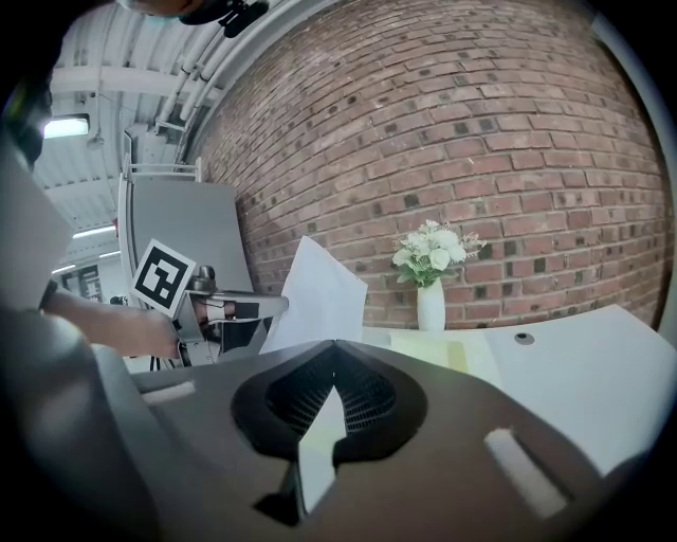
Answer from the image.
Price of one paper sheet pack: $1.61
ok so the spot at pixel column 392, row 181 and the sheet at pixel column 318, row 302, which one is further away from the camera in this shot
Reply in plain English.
Looks like the spot at pixel column 392, row 181.
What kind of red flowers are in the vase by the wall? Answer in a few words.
The flowers are white, not red.
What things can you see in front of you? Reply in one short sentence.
I can see a brick wall, a vase of flowers, a table, a white sheet and another gripper with a black-and-white marker.
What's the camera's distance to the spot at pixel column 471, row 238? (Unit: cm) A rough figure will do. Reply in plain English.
Around 35 centimetres.
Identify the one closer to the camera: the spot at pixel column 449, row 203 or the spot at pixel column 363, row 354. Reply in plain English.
The spot at pixel column 363, row 354 is closer to the camera.
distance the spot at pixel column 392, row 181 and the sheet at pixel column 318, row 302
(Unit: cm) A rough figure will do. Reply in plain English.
I'd say 40 centimetres.
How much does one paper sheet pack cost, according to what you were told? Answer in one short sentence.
One paper sheet pack costs $1.61.
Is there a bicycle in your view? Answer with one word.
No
